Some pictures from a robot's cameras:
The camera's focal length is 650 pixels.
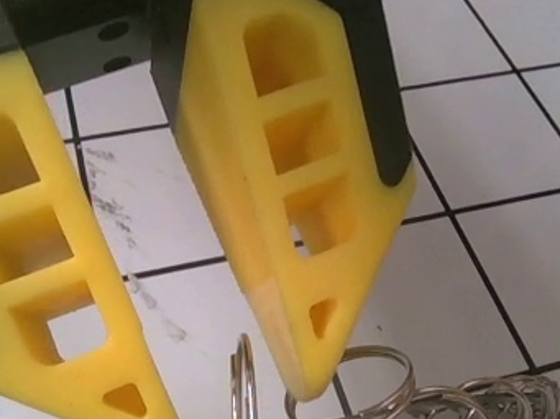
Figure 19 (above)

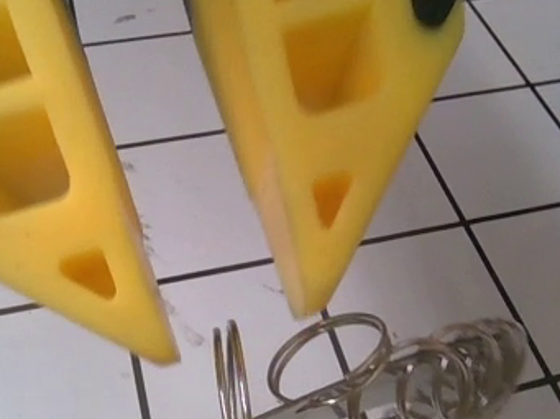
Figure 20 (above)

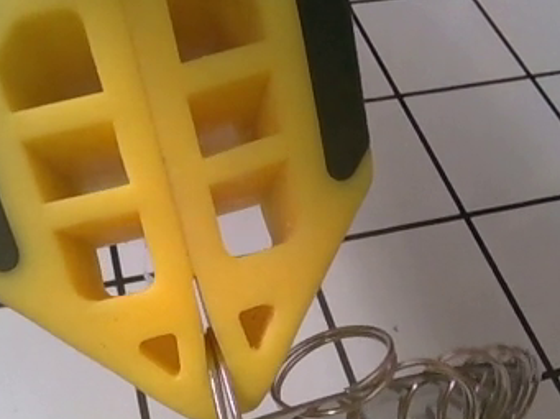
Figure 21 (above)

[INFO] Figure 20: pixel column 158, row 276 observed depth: 13.5 inches
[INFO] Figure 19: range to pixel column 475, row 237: 14.8 inches
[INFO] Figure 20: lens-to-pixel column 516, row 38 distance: 19.7 inches
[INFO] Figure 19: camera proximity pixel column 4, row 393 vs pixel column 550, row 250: pixel column 4, row 393
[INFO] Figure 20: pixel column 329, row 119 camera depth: 3.0 inches
